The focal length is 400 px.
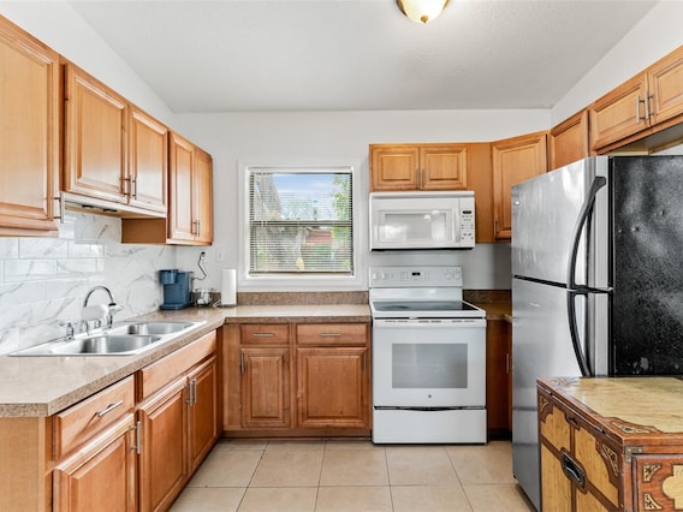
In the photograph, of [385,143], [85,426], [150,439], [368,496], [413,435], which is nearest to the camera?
[85,426]

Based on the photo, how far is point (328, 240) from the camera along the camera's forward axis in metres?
3.40

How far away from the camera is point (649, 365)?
150 cm

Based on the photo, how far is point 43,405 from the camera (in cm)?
119

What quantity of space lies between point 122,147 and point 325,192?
65.3 inches

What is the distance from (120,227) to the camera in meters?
2.60

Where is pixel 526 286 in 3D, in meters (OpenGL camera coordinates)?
(0.96, -0.16, -2.07)

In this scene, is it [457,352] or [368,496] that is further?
[457,352]

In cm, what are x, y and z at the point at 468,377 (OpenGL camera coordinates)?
(85, -82, -266)

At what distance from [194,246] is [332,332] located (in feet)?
4.73

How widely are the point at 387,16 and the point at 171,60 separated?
1.38 meters

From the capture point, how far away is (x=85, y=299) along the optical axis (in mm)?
2218

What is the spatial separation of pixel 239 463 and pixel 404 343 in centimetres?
128

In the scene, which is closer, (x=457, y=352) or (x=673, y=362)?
(x=673, y=362)

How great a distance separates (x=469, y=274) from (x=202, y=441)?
2.28 metres

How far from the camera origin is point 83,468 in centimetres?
136

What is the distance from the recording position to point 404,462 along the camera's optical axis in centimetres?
249

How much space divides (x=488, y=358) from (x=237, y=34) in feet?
8.36

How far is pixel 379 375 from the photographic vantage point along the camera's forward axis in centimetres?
269

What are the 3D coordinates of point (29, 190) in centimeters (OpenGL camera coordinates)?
(-111, 23, -148)

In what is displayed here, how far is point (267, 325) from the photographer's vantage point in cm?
278

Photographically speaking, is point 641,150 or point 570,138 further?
point 570,138

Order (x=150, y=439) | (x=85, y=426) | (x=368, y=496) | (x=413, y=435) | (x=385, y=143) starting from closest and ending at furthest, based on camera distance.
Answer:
(x=85, y=426)
(x=150, y=439)
(x=368, y=496)
(x=413, y=435)
(x=385, y=143)
